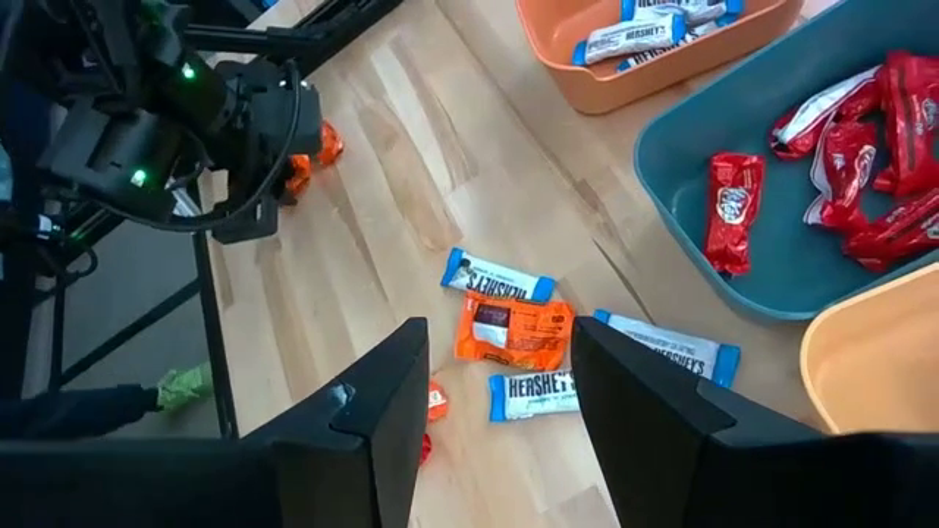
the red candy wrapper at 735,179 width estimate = 2.8 cm
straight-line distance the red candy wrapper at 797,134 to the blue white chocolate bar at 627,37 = 15.3 cm
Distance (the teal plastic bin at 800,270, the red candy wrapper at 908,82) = 12.6 cm
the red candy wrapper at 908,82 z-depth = 28.3 cm
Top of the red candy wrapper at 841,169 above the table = 3.2 cm
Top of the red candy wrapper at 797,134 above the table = 3.1 cm
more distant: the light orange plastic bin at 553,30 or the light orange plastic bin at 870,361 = the light orange plastic bin at 553,30
